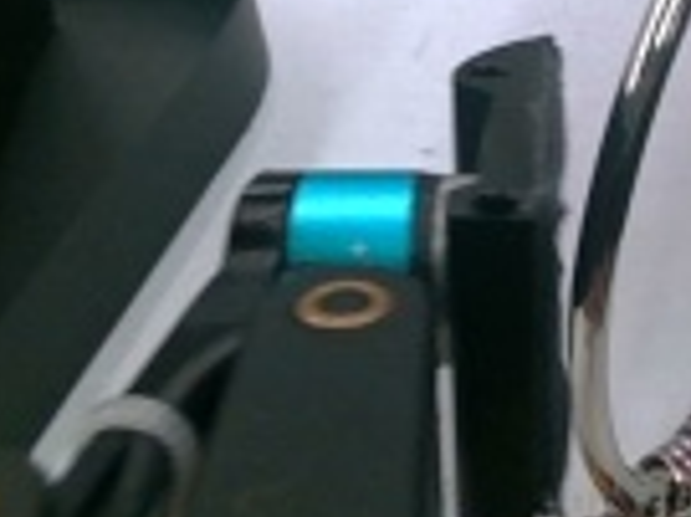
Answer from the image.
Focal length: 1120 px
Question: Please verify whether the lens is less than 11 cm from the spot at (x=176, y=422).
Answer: yes

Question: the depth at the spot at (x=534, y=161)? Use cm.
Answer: approximately 8.8 cm

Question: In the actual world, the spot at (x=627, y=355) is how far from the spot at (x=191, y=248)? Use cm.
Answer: approximately 10.6 cm

